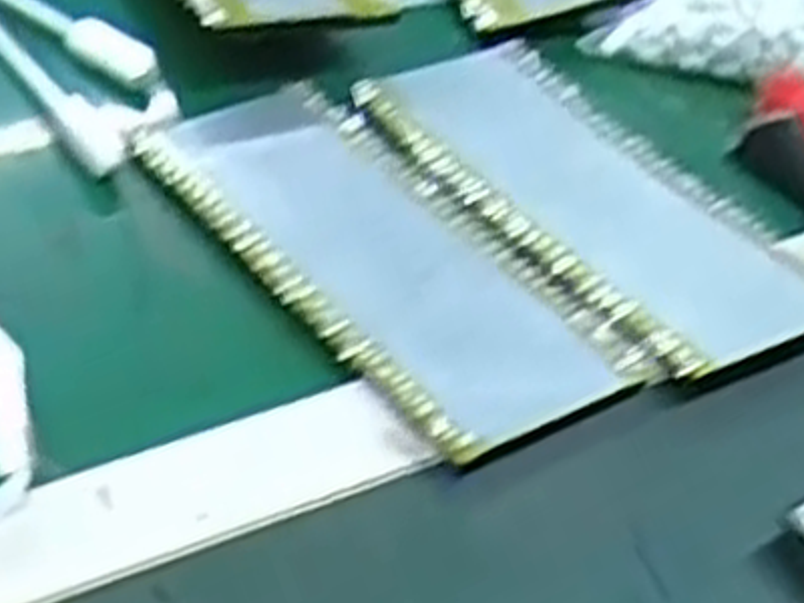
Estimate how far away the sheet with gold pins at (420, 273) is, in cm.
55.2
